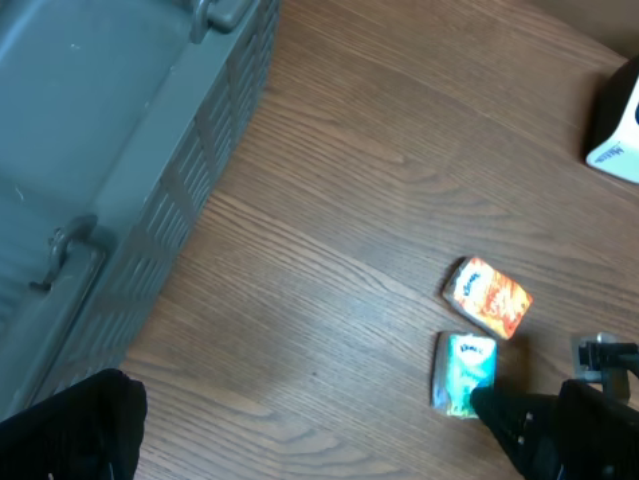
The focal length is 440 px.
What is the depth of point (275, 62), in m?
0.454
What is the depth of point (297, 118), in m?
0.448
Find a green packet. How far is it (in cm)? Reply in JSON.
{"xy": [467, 351], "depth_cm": 41.0}
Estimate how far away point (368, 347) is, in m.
0.423
